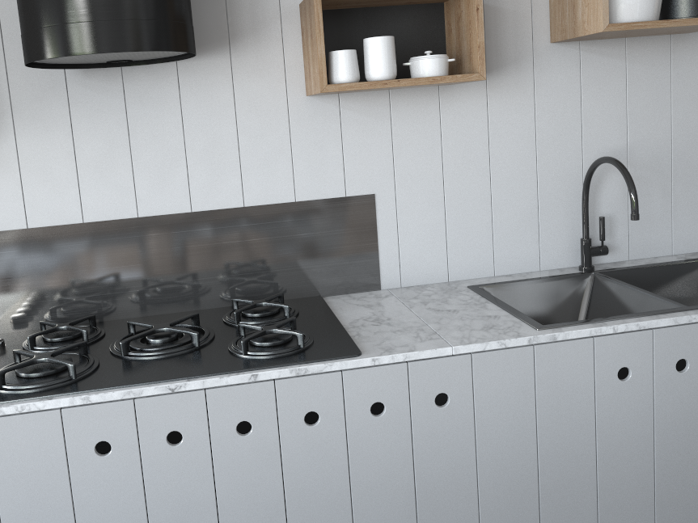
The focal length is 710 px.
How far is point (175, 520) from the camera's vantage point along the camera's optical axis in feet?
5.29

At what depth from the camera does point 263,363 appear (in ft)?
5.34

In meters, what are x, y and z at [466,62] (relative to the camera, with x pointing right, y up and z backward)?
(0.32, 0.55, -1.97)

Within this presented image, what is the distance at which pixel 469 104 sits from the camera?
2.16m

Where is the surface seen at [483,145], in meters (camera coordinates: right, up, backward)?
(0.41, 0.36, -2.19)

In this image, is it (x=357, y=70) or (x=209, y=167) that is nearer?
(x=357, y=70)

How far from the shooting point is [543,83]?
86.5 inches

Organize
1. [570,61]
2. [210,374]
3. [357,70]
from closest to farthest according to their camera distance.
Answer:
[210,374] < [357,70] < [570,61]

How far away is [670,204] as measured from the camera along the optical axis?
7.76ft

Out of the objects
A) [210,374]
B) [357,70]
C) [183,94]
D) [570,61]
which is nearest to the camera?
[210,374]

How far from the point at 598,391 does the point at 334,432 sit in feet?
2.12

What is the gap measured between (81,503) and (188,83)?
3.66ft

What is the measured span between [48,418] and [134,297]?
595 mm

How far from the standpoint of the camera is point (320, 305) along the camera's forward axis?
2.07 metres

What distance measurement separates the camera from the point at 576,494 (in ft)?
5.96

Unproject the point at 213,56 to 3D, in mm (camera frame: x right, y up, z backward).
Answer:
(-384, 582, -1974)

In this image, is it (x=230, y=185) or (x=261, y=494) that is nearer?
(x=261, y=494)

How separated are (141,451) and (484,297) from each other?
1.01 metres

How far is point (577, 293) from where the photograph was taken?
2.22 metres

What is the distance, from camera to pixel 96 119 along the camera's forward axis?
1941mm

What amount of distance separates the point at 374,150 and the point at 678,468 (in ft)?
3.77

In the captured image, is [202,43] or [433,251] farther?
[433,251]

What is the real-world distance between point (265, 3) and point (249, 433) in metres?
1.17
